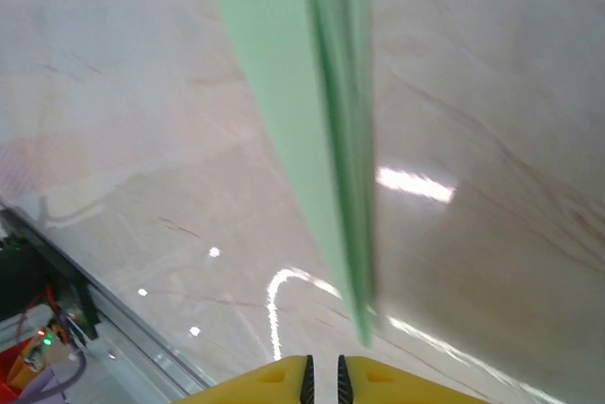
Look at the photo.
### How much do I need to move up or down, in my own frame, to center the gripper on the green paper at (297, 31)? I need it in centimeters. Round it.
7 cm up

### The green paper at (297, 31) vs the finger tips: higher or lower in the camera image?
higher

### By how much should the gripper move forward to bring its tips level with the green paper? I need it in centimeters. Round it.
~4 cm

